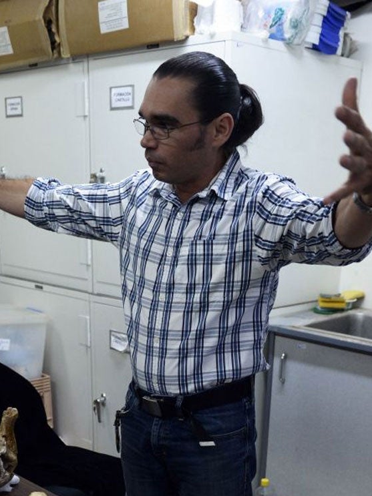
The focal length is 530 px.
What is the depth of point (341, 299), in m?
2.379
